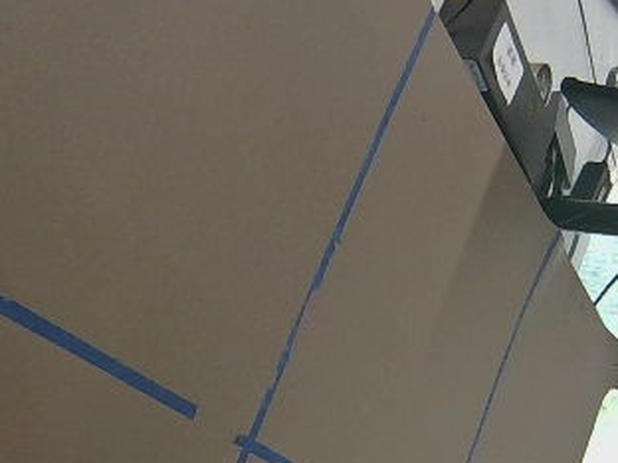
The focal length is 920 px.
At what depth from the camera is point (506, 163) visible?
974 millimetres

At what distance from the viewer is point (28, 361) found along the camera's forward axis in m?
0.500

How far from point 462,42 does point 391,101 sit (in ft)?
0.805

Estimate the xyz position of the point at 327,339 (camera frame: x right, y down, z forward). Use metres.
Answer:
(0.015, 0.088, 0.746)

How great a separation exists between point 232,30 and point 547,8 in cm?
74.6

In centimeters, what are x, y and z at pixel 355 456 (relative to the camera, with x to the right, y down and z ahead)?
(4.2, 20.0, 80.9)

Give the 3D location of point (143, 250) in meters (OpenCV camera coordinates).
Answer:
(-0.101, 0.012, 0.563)

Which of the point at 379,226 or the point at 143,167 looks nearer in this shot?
the point at 143,167

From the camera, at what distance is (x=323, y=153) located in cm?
70.5

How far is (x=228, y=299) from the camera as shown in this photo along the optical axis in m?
0.635

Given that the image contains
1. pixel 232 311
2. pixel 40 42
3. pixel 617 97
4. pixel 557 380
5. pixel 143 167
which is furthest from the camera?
pixel 557 380

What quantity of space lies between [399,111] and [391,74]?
0.034m

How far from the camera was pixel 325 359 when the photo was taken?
748 mm

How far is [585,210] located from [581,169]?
0.269m

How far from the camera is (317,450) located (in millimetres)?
756

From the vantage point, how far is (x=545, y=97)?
3.778 feet

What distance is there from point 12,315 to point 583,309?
0.928 metres

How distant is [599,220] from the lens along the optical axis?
46.49 inches

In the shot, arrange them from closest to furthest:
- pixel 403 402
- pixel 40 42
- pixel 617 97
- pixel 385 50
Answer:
pixel 40 42
pixel 385 50
pixel 403 402
pixel 617 97

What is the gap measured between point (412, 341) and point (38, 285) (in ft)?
1.466

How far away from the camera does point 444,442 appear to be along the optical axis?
957 millimetres

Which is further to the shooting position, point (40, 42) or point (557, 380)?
point (557, 380)

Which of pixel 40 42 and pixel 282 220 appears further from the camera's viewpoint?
pixel 282 220
